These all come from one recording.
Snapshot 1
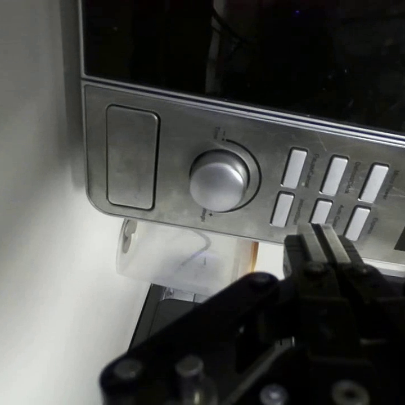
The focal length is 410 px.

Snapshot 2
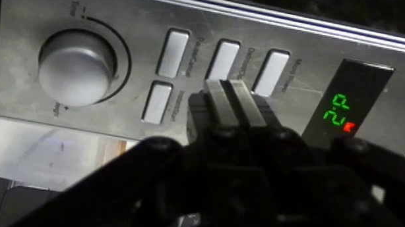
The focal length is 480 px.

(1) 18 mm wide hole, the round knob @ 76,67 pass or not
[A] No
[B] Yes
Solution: A
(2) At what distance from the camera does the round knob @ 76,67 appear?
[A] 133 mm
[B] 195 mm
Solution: B
